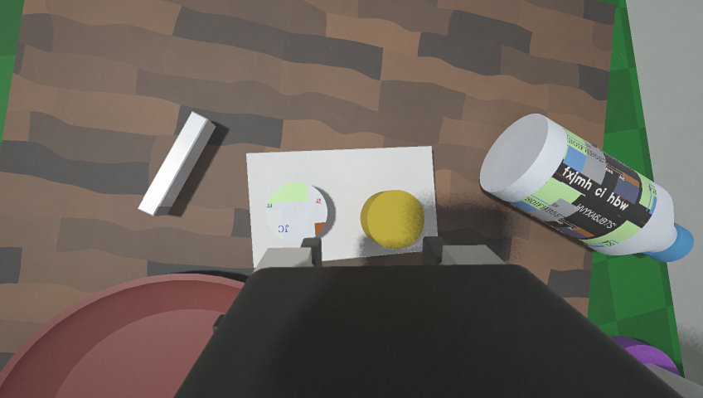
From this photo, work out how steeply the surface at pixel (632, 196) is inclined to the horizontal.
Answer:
about 2 deg
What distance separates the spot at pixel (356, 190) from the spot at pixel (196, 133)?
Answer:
about 10.7 centimetres
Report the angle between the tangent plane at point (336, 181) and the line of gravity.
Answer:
about 90 deg
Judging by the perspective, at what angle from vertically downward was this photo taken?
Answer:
about 10 deg
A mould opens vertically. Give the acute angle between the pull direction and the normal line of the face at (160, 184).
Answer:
about 0 deg
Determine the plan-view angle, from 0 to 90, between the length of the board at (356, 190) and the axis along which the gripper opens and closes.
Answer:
about 3 deg
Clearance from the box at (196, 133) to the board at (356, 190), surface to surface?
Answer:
about 2.8 centimetres
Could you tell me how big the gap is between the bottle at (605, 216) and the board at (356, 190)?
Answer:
about 3.6 centimetres
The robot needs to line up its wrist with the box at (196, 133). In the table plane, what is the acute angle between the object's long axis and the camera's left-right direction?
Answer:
about 63 deg
